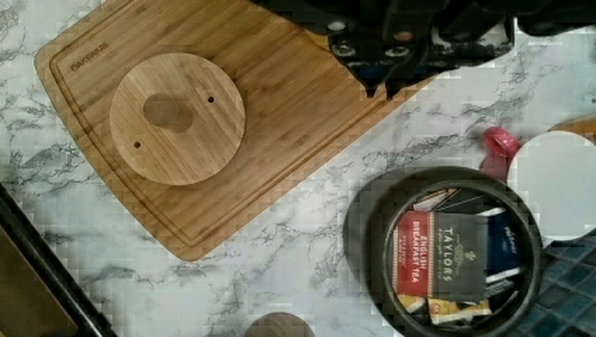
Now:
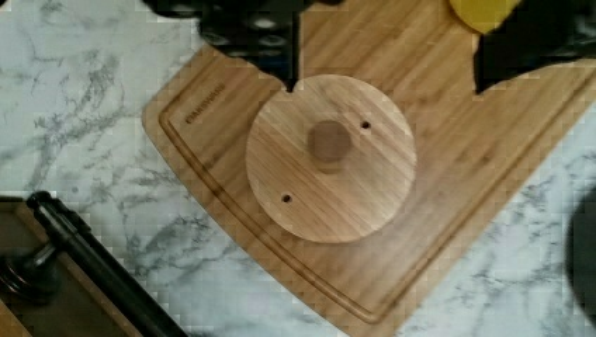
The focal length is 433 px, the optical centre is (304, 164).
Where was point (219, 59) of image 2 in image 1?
[110, 20]
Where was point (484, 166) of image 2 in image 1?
[299, 146]
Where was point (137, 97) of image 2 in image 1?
[36, 39]
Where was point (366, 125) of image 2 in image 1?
[211, 100]
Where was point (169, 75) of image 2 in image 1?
[66, 25]
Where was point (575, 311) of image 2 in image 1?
[342, 259]
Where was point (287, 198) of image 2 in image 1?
[138, 145]
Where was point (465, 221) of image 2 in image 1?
[276, 184]
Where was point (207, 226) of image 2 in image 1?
[77, 155]
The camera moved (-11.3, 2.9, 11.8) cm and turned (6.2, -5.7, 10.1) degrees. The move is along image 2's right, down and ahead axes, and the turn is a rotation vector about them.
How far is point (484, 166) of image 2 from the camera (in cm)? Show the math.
Match in image 1: (299, 146)
Lens distortion: small
Corrected for the turn = (299, 146) rotated by (-6.2, 5.7, -10.1) degrees = (343, 190)
Shift in x = 343 - 484 = -141 px
Pixels from centre = 343 - 304 = 39 px
Depth = (focal length × move right - pixels from centre × move ahead) / shift = (433 × (-11.3) - 39 × 11.8) / (-141) = (-4892.9 - 460.2) / (-141) = -5353.1 / (-141) = 38.0 cm
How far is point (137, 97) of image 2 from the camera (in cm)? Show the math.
Match in image 1: (36, 39)
Lens distortion: small
Corrected for the turn = (36, 39) rotated by (-6.2, 5.7, -10.1) degrees = (84, 135)
Shift in x = 84 - 137 = -53 px
Pixels from centre = 84 - 304 = -220 px
Depth = (focal length × move right - pixels from centre × move ahead) / shift = (433 × (-11.3) - (-220) × 11.8) / (-53) = (-4892.9 - (-2596)) / (-53) = -2296.9 / (-53) = 43.3 cm
